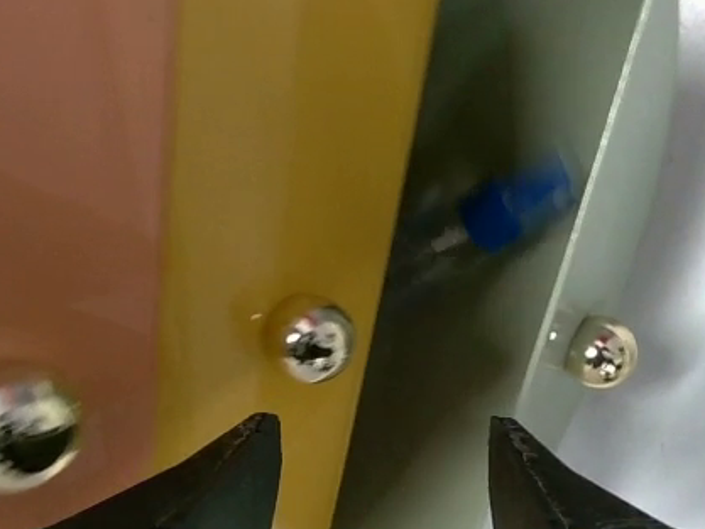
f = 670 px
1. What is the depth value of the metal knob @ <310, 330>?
around 0.164 m
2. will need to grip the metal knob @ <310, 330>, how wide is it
around 0.020 m
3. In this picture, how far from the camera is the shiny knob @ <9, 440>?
around 0.108 m
